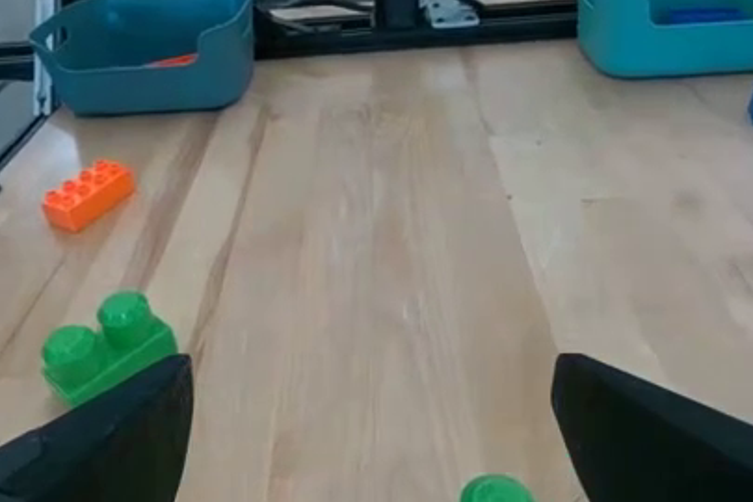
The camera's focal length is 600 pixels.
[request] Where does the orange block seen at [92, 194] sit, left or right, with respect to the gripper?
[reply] The orange block seen at [92, 194]? left.
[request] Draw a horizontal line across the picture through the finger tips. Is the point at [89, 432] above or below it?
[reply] The point at [89, 432] appears below the finger tips in the picture.
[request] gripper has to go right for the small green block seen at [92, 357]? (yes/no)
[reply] No
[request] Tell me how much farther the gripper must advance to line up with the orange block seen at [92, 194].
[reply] 0.322 m from the fingertips.
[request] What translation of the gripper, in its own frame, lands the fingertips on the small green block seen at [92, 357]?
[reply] Move 0.118 m left, 0.081 m down and 0.159 m forward.
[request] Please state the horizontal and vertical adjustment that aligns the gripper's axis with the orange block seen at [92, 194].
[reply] To line the gripper up with the orange block seen at [92, 194] in its own frame, it should move 0.169 m left and 0.039 m down.
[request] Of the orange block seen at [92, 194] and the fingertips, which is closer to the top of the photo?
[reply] The orange block seen at [92, 194] is nearer the top of the photo than the fingertips.
